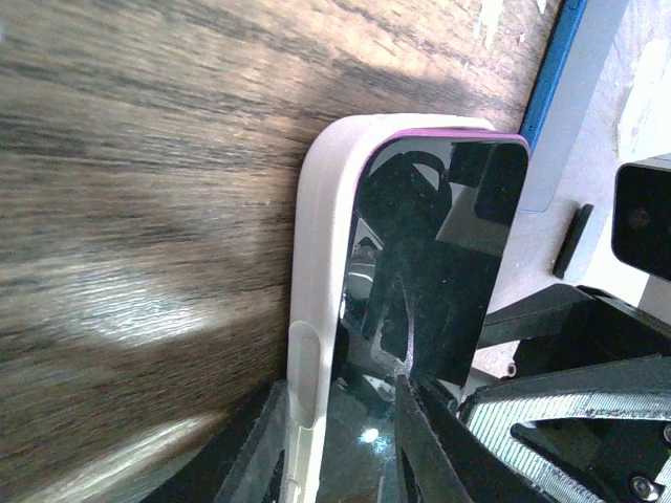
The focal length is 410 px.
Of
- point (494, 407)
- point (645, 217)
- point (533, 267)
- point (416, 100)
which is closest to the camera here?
point (416, 100)

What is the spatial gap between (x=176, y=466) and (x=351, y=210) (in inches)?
2.38

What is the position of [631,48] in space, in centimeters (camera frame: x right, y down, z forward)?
(22.2, -15.7, 30.8)

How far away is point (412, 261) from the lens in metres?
0.090

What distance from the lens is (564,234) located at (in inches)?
13.86

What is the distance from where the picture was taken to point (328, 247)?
2.92 inches

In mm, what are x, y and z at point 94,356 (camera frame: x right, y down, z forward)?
(-36, 15, 59)

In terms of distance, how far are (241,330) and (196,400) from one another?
0.015 meters

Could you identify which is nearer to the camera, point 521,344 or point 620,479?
point 620,479

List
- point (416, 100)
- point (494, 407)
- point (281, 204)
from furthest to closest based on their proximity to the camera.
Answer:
point (494, 407) → point (416, 100) → point (281, 204)

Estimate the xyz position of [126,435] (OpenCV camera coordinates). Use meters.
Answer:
(-0.036, 0.030, 0.068)

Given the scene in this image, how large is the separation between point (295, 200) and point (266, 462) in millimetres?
50

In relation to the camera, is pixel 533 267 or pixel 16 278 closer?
pixel 16 278

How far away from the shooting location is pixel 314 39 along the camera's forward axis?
0.232 feet

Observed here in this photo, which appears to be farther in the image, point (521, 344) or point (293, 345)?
point (521, 344)

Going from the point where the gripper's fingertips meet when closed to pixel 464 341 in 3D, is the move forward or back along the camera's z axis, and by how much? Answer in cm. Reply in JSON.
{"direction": "forward", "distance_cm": 2.8}

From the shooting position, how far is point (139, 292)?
0.202ft

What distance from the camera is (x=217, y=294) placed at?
7.3 cm

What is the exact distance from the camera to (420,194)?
3.28 inches

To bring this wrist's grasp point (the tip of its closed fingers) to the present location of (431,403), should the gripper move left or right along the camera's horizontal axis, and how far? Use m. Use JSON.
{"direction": "right", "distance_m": 0.017}

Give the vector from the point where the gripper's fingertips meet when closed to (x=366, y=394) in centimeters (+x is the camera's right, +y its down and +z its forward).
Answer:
(0.6, -0.2, 0.2)

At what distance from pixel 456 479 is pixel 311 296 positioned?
39mm

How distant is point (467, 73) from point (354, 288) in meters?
0.078

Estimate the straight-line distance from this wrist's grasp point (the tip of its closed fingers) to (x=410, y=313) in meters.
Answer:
0.026

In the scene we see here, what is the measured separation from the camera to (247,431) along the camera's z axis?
6.9cm

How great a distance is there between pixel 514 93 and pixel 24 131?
15.5 centimetres

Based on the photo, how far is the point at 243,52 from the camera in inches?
2.43
